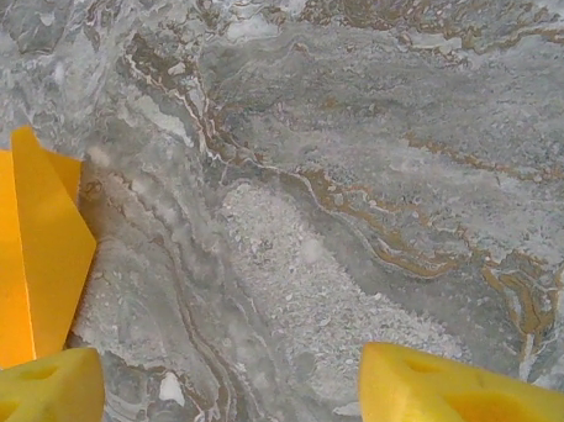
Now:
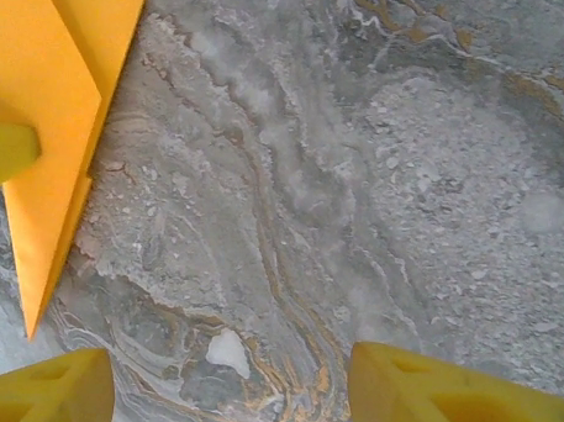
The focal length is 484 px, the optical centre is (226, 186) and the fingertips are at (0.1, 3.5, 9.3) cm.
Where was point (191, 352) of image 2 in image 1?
[151, 395]
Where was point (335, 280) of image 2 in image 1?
[220, 321]
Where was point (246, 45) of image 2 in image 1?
[159, 182]
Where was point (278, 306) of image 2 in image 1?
[193, 348]
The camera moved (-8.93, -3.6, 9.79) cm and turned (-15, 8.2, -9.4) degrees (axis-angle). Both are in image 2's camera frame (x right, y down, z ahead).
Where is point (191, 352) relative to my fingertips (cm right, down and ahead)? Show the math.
Same point in image 1: (151, 395)
Lens distortion: small
With the camera's turn undone = (151, 395) rotated by (15, -8.2, 9.4) degrees = (64, 242)
Parallax in x = 64 - 191 = -127 px
Pixels from centre = 64 - 226 = -162 px
Depth = (focal length * move right - pixels from centre * move ahead) / parallax = (484 * (-8.93) - (-162) * 9.79) / (-127) = (-4322.12 - (-1585.98)) / (-127) = -2736.14 / (-127) = 21.5 cm
Right of the camera = (x - centre x) * depth / focal length = (191 - 226) * 21.5 / 484 = -1.6 cm
Down from the camera = (y - centre y) * depth / focal length = (352 - 186) * 21.5 / 484 = 7.4 cm
Offset = (right, down, depth) - fingertips = (-1.6, 7.4, 21.5) - (0.1, 3.5, 9.3) = (-1.7, 3.9, 12.2) cm
Is that point where the fingertips would close? no
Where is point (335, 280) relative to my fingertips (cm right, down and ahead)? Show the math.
Same point in image 1: (220, 321)
Lens distortion: small
With the camera's turn undone = (220, 321) rotated by (15, -8.2, 9.4) degrees = (140, 184)
Parallax in x = 140 - 335 = -195 px
Pixels from centre = 140 - 226 = -86 px
Depth = (focal length * move right - pixels from centre * move ahead) / parallax = (484 * (-8.93) - (-86) * 9.79) / (-195) = (-4322.12 - (-841.94)) / (-195) = -3480.18 / (-195) = 17.8 cm
Right of the camera = (x - centre x) * depth / focal length = (335 - 226) * 17.8 / 484 = 4.0 cm
Down from the camera = (y - centre y) * depth / focal length = (280 - 186) * 17.8 / 484 = 3.5 cm
Offset = (right, down, depth) - fingertips = (4.0, 3.5, 17.8) - (0.1, 3.5, 9.3) = (3.9, 0.0, 8.5) cm
Is that point where the fingertips would close? no
